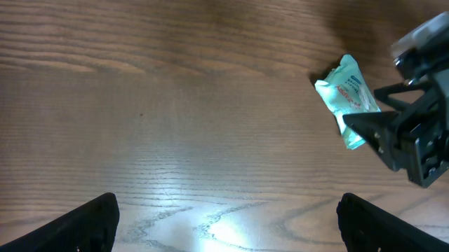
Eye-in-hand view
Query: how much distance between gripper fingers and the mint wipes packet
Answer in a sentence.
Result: The mint wipes packet is located 27.6 centimetres from the end effector's fingertips.
